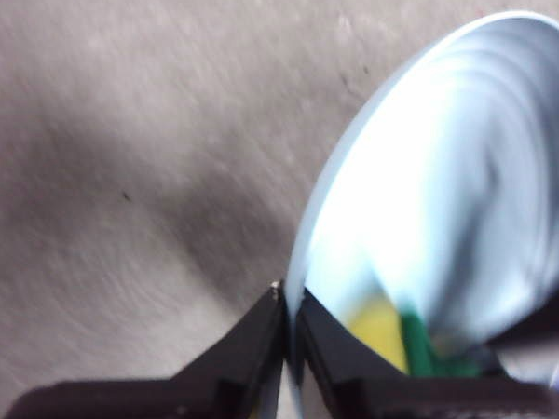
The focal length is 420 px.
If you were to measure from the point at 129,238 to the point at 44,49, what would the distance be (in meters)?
0.139

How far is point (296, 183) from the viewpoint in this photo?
31.3 cm

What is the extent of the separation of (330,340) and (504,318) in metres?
0.125

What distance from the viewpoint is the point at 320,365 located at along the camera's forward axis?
0.272 ft

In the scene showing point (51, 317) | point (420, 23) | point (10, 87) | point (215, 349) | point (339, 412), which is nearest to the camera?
point (339, 412)

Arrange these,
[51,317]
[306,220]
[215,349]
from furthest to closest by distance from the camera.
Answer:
[51,317], [306,220], [215,349]

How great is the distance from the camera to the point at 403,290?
168mm

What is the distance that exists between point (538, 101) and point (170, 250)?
0.213 m

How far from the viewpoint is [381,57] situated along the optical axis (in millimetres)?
372

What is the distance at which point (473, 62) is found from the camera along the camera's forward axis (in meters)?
0.160

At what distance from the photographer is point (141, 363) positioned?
0.811 feet

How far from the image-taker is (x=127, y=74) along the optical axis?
0.294 metres

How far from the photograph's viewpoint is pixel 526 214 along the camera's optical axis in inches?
7.65

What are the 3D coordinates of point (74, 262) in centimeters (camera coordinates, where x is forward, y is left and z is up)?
(25.2, 12.1, -3.1)

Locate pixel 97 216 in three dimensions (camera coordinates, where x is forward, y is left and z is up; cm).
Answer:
(26.3, 11.2, -0.4)

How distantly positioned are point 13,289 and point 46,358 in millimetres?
43

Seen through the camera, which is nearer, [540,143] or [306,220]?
[306,220]

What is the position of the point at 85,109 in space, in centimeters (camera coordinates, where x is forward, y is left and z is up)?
(27.8, 12.5, 6.5)

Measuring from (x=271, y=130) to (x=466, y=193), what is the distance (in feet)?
0.558

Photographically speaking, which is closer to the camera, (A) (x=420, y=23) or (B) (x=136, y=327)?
(B) (x=136, y=327)

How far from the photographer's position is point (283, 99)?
330mm

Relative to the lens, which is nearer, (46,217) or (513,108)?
(513,108)

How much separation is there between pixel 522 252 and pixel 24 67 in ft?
1.007
